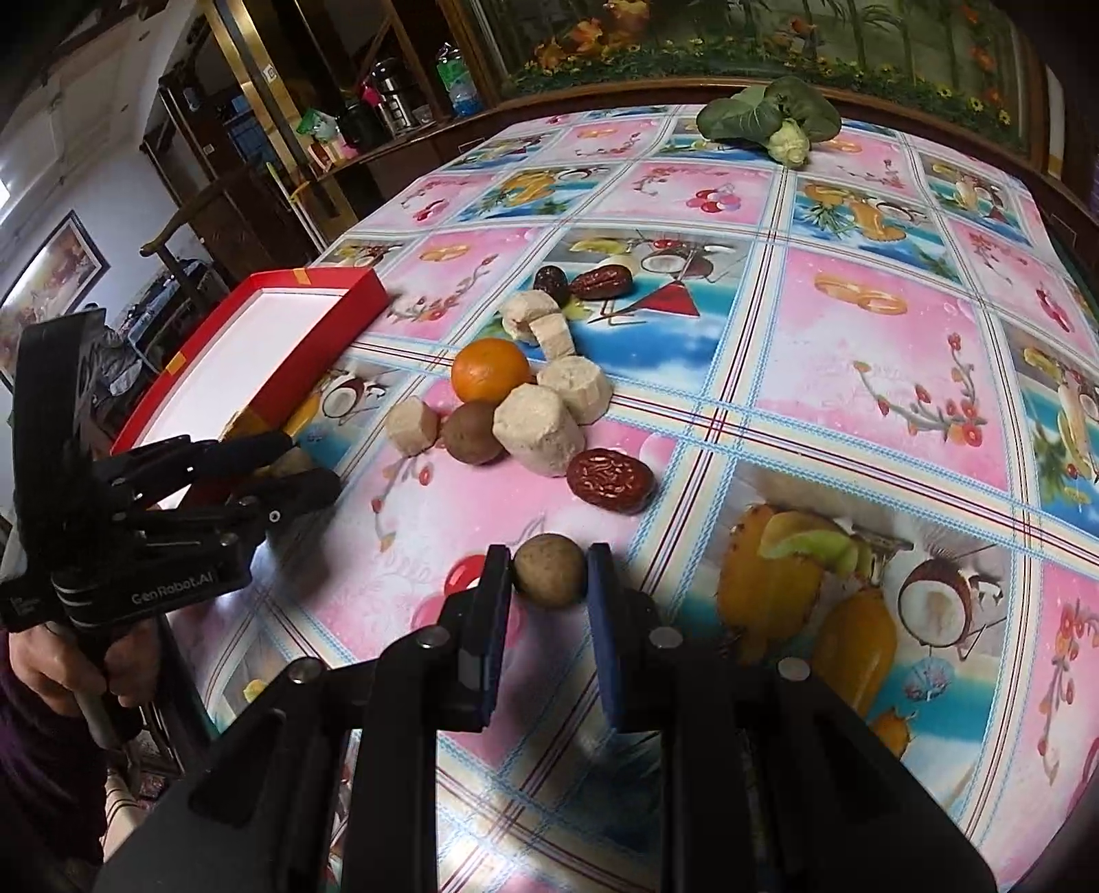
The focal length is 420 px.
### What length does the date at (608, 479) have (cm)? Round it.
About 3 cm.

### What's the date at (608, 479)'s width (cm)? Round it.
About 2 cm.

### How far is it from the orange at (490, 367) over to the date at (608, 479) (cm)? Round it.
About 7 cm.

